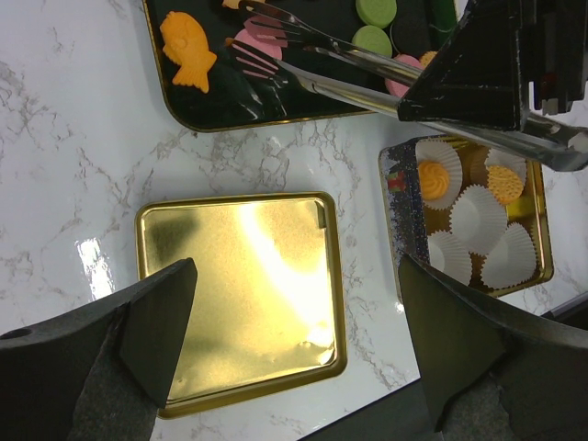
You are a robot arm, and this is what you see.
> If the image is revealed gradually from the bottom up, which of the orange swirl cookie seen at x=434, y=176 or the orange fish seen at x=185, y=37 appears last?
The orange fish.
> Is it untrue that the pink cookie seen at x=274, y=50 is not right of the orange fish?
Yes.
> Coming at the orange fish from the side opposite the gripper: is that from the right or left in the image?
Left.
> If the picture were mirrored top-to-bottom, would the pink cookie seen at x=274, y=50 then sit nearer the bottom edge than the orange swirl cookie seen at x=434, y=176?
Yes.
> If a caption for this image read 'the pink cookie seen at x=274, y=50 is on the left, the orange swirl cookie seen at x=434, y=176 is on the right', would the caption contain an error?
No.
